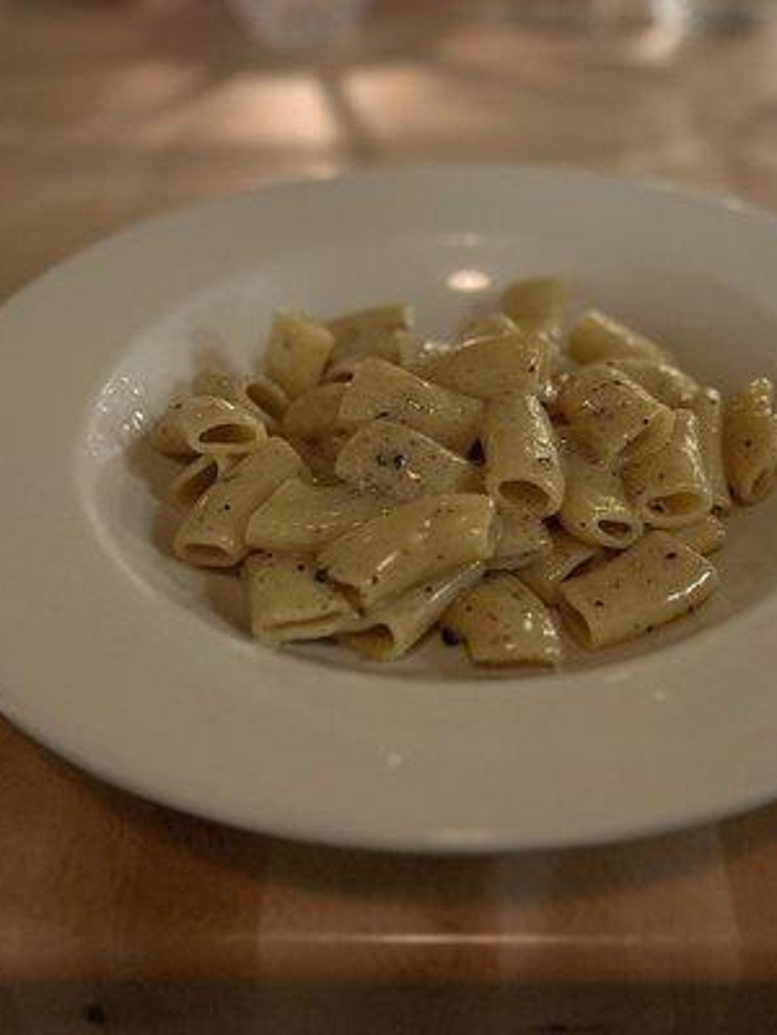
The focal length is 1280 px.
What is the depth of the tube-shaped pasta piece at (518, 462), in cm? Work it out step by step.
Opposite edges: (518, 391), (527, 516)
Real span ≈ 3.2 cm
Apparent span = √((527 − 518)² + (516 − 391)²) = 125 px
Depth = focal length × real span / apparent span = 1280 × 3.2 / 125 = 32.8 cm
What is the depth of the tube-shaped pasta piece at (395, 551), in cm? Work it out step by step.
Opposite edges: (324, 578), (494, 505)
Real span ≈ 4.5 cm
Apparent span = √((494 − 324)² + (578 − 505)²) = 185 px
Depth = focal length × real span / apparent span = 1280 × 4.5 / 185 = 31.1 cm
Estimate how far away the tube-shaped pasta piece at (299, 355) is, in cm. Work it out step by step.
Opposite edges: (295, 313), (295, 397)
Real span ≈ 2.5 cm
Apparent span = 397 − 313 = 84 px
Depth = focal length × real span / apparent span = 1280 × 2.5 / 84 = 38.1 cm
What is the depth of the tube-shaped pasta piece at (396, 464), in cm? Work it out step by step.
Opposite edges: (338, 450), (475, 489)
Real span ≈ 3.7 cm
Apparent span = √((475 − 338)² + (489 − 450)²) = 142 px
Depth = focal length × real span / apparent span = 1280 × 3.7 / 142 = 33.4 cm
